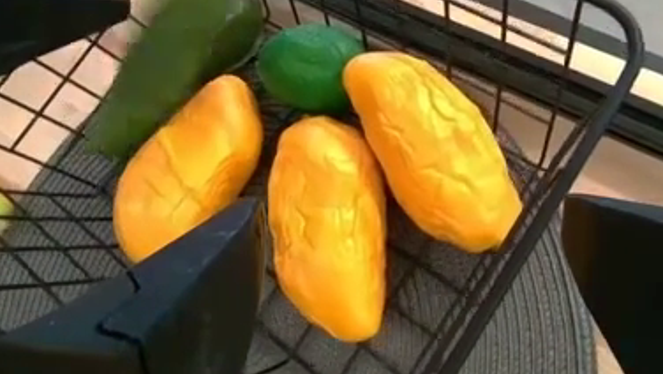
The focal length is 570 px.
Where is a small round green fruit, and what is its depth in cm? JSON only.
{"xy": [309, 64], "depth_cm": 31.0}
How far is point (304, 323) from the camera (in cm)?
31.3
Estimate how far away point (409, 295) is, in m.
0.304
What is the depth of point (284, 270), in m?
0.273
